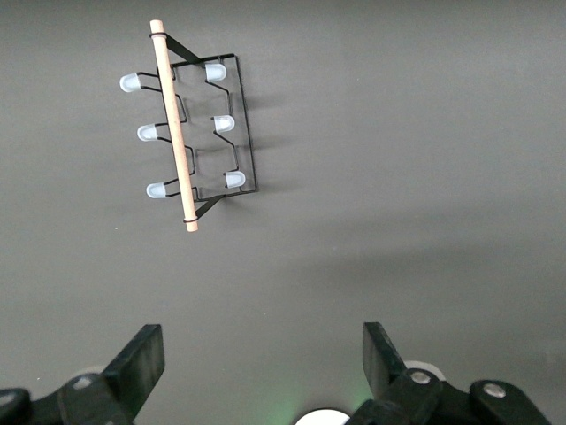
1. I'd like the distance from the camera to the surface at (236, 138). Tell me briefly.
Maybe 59.0 cm.
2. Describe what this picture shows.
A black wire rack with white-tipped prongs and a light wooden rod lies on a plain grey surface, with two black gripper fingers at the bottom edge.
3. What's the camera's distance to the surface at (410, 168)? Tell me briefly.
About 59.7 cm from the camera.
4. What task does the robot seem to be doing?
Possibly reaching for a wire rack
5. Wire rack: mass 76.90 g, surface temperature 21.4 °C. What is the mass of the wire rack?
The wire rack has a mass of 76.90 g.
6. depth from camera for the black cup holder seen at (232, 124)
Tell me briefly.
Around 50.7 cm.
